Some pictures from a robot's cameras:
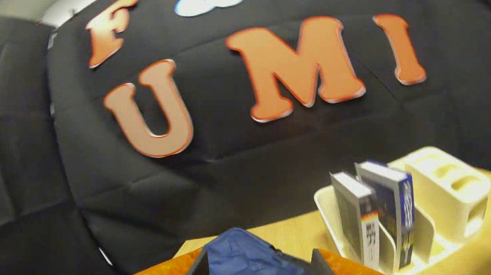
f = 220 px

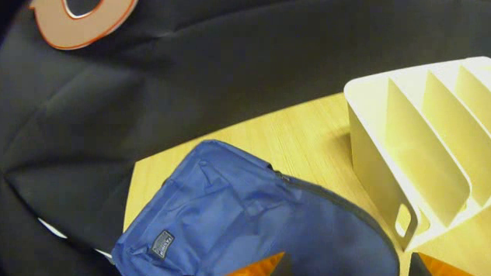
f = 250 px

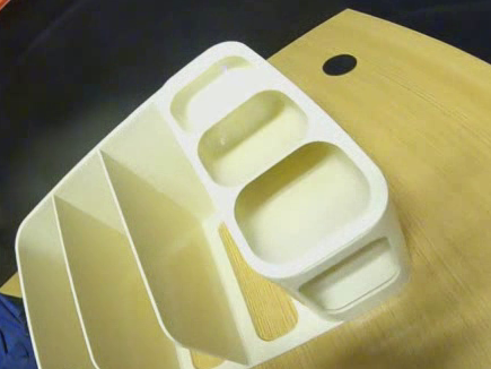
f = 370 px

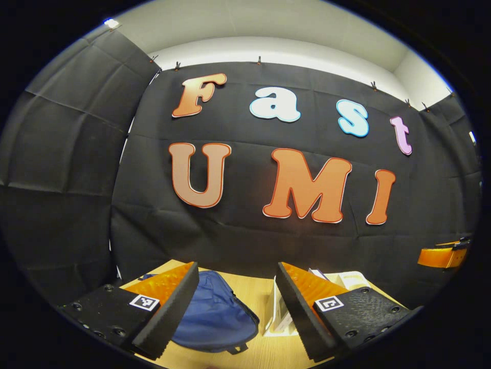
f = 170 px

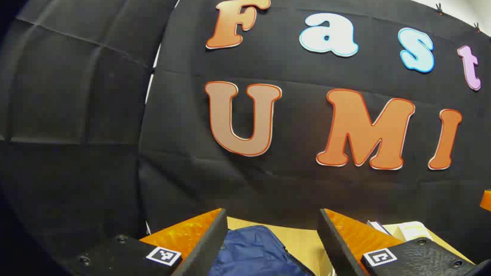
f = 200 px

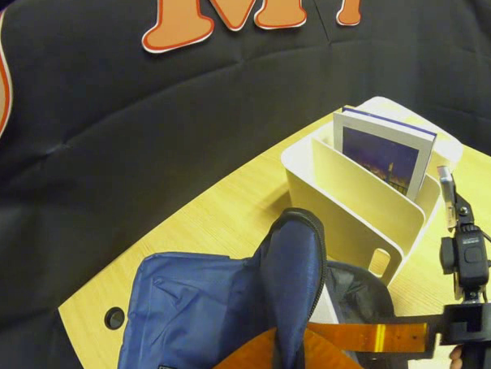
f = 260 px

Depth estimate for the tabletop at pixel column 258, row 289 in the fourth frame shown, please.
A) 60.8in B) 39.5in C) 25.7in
C
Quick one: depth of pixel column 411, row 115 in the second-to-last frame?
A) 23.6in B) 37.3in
A
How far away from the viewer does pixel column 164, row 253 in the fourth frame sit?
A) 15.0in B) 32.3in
B
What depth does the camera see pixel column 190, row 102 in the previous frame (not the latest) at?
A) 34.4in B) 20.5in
A
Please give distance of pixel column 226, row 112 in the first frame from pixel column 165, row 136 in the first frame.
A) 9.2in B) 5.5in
A
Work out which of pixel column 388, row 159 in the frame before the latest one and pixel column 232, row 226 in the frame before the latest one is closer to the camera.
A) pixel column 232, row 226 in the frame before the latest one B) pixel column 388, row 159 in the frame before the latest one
B
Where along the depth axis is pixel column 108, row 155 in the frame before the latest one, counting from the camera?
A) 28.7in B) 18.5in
A
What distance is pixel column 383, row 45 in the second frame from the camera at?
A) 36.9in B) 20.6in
B
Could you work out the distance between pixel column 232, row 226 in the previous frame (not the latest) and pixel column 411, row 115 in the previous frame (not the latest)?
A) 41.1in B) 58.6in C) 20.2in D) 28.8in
A
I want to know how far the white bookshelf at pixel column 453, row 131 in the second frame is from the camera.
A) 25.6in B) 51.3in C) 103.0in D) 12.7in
D
